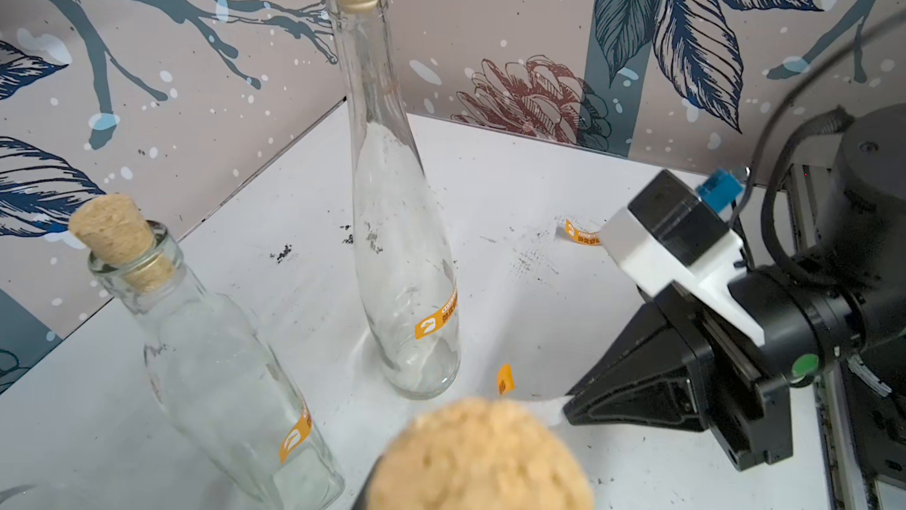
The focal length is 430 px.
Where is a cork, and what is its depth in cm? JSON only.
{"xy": [109, 225], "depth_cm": 16.2}
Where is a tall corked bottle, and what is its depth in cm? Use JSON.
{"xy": [229, 397], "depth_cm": 21.7}
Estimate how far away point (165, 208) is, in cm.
56.6
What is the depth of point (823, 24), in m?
0.497
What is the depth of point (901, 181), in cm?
18.0
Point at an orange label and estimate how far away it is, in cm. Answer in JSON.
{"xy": [435, 322], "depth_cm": 32.7}
